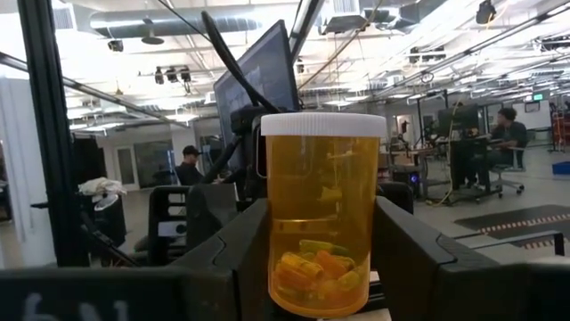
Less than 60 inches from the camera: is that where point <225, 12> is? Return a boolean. false
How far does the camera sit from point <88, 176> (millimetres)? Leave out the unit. 3661
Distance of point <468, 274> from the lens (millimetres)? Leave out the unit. 54
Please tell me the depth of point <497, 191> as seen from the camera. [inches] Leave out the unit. 172.7
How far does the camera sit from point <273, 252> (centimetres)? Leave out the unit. 9.5
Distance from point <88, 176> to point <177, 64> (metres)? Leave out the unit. 2.202
